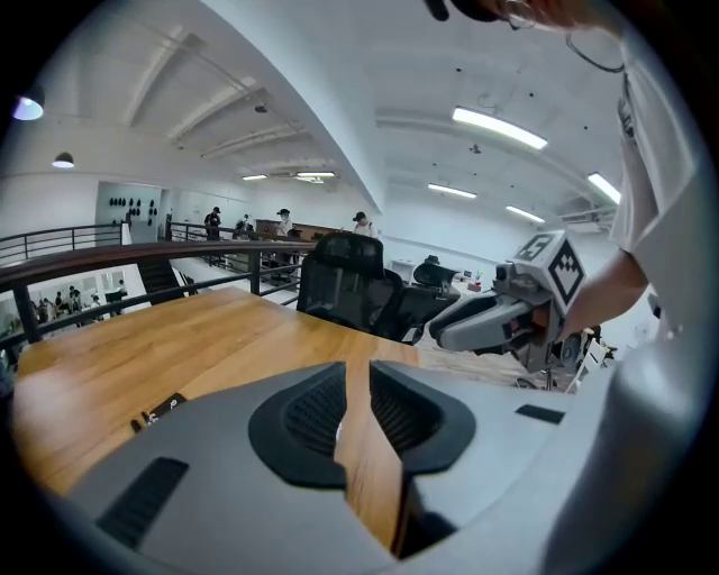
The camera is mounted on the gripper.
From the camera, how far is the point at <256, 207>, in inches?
Roughly 224.5 inches from the viewpoint.
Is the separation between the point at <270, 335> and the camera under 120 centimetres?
Yes.
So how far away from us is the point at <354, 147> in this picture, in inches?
Around 80.3 inches.
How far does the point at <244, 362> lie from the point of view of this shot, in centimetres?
37.1 centimetres.
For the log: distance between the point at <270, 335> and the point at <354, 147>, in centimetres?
258.2 centimetres
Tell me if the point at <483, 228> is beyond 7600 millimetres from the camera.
No.
